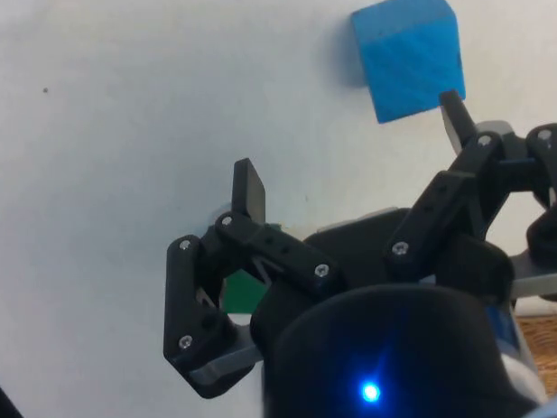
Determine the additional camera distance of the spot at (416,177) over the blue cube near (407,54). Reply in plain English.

The distance from the camera to the spot at (416,177) exceeds that to the blue cube near (407,54) by 11.1cm.

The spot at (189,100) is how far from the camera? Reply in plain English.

The distance between the lens and the spot at (189,100) is 36.0cm.

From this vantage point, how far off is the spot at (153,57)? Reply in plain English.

From where the picture was taken, the spot at (153,57) is about 34.2cm away.

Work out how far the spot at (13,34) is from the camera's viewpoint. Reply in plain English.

The camera sees the spot at (13,34) at a depth of 33.5cm.

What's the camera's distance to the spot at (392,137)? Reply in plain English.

In this image, the depth of the spot at (392,137) is roughly 37.6cm.

